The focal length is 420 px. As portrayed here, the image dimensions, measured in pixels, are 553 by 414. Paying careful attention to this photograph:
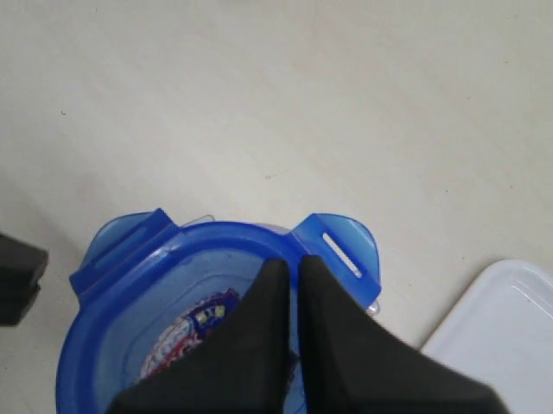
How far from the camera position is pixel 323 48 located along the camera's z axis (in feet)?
1.128

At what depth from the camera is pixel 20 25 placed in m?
0.327

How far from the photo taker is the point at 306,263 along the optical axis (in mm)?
110

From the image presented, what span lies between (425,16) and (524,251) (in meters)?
0.205

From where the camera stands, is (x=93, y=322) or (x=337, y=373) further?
(x=93, y=322)

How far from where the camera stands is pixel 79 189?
30.4cm

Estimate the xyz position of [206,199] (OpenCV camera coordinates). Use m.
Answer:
(-0.051, 0.007, 0.310)

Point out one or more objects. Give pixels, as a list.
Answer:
- lid (173, 303)

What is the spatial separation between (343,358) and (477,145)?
12.49 inches

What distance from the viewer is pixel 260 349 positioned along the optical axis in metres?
0.070

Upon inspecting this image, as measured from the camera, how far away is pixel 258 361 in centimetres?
6.6

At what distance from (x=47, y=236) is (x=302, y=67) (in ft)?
0.738

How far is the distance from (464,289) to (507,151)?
116 mm

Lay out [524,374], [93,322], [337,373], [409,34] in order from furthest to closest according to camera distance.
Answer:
[409,34], [524,374], [93,322], [337,373]

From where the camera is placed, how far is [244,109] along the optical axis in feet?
1.073

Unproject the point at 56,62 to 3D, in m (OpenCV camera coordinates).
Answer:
(-0.164, -0.096, 0.322)

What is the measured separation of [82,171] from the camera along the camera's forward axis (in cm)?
30.7

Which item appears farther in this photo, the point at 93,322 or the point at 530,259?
the point at 530,259
